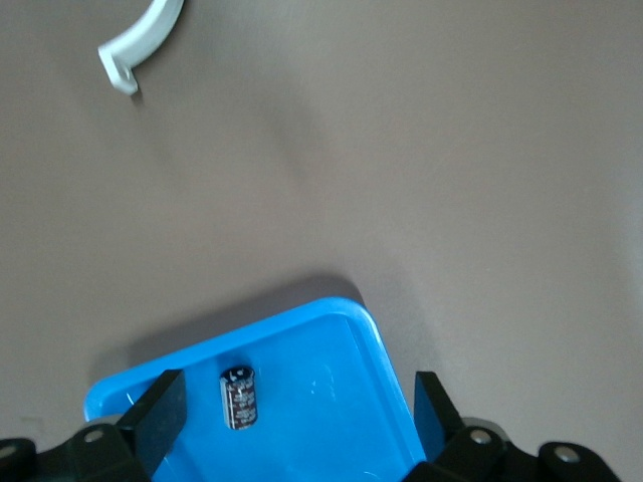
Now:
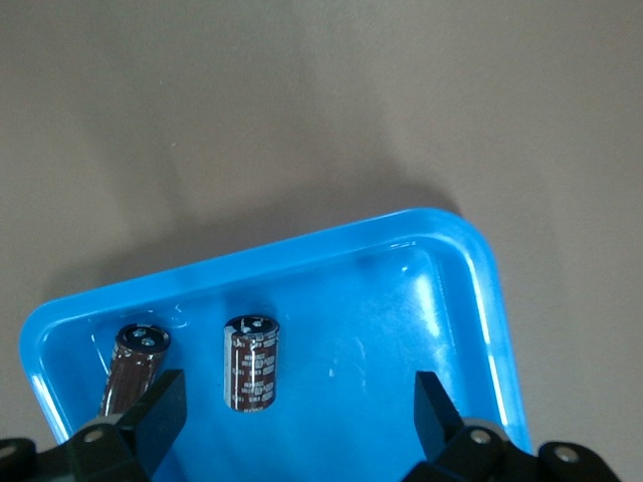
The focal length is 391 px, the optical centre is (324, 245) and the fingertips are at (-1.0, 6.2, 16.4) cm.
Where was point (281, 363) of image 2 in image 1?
[259, 395]
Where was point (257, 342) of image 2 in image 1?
[242, 386]
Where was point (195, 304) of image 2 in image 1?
[196, 367]
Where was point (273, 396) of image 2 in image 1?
[256, 416]
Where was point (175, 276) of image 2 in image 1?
[181, 354]
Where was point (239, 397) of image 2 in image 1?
[235, 420]
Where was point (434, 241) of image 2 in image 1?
[343, 314]
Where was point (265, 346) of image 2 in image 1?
[247, 387]
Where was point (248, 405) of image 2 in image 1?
[241, 424]
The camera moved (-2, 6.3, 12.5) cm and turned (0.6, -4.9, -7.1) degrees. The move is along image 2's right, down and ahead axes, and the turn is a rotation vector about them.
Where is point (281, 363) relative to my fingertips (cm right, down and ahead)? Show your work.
Same point in image 1: (259, 395)
Lens distortion: small
With the camera's turn undone = (259, 395) rotated by (-0.6, 4.9, 7.1) degrees = (275, 391)
Shift in y = 391 - 363 = 28 px
Pixels from centre = 391 - 245 = 146 px
Depth = (focal length * move down - pixels from centre * move ahead) / shift = (391 * 6.3 - 146 * 12.5) / 28 = (2463.3 - 1825) / 28 = 638.3 / 28 = 22.8 cm
Right of the camera = (x - centre x) * depth / focal length = (281 - 324) * 22.8 / 391 = -2.5 cm
Down from the camera = (y - centre y) * depth / focal length = (363 - 245) * 22.8 / 391 = 6.9 cm
Offset = (right, down, depth) - fingertips = (-2.5, 6.9, 22.8) - (-1.0, 6.2, 16.4) = (-1.5, 0.7, 6.4) cm
Between the fingers? no
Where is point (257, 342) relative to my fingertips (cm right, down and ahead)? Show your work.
Same point in image 1: (242, 386)
Lens distortion: small
With the camera's turn undone = (242, 386) rotated by (-0.6, 4.9, 7.1) degrees = (259, 379)
Shift in y = 379 - 342 = 37 px
Pixels from centre = 379 - 245 = 134 px
Depth = (focal length * move down - pixels from centre * move ahead) / shift = (391 * 6.3 - 134 * 12.5) / 37 = (2463.3 - 1675) / 37 = 788.3 / 37 = 21.3 cm
Right of the camera = (x - centre x) * depth / focal length = (257 - 324) * 21.3 / 391 = -3.6 cm
Down from the camera = (y - centre y) * depth / focal length = (342 - 245) * 21.3 / 391 = 5.3 cm
Offset = (right, down, depth) - fingertips = (-3.6, 5.3, 21.3) - (-1.0, 6.2, 16.4) = (-2.6, -0.9, 4.9) cm
Between the fingers? no
